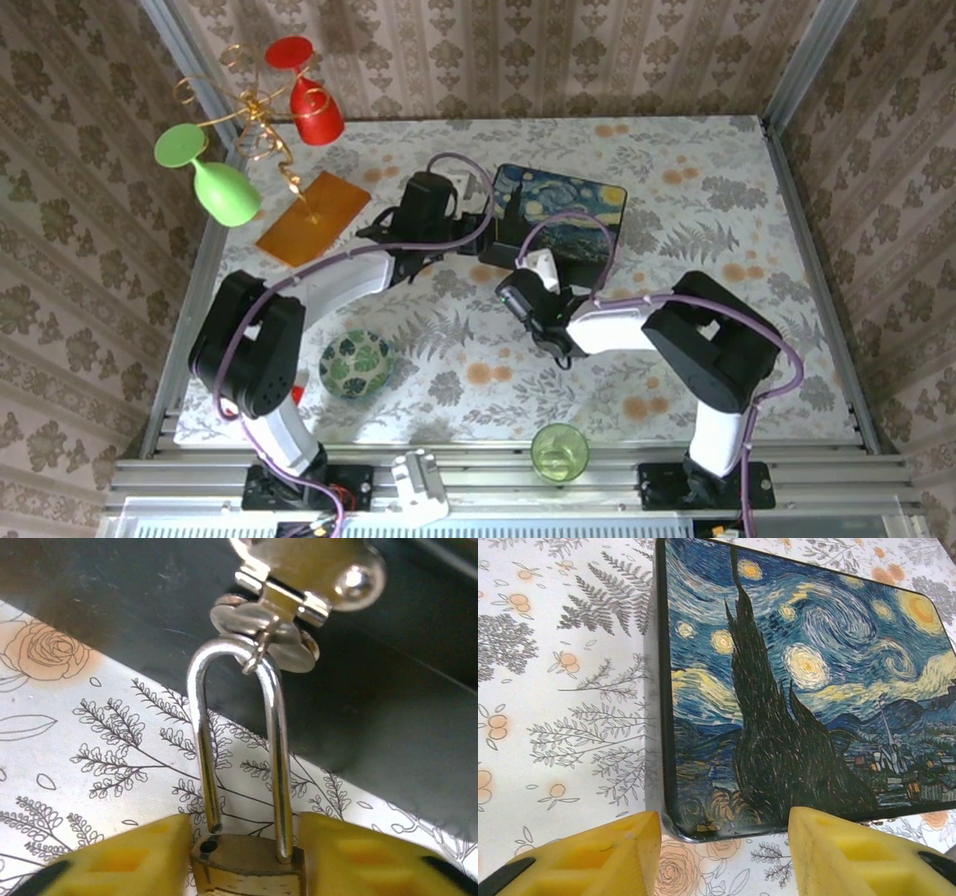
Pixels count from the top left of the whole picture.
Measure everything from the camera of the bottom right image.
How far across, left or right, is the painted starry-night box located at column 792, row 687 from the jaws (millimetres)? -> Right: 39 mm
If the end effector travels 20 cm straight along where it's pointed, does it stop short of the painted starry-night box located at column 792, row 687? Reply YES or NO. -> NO
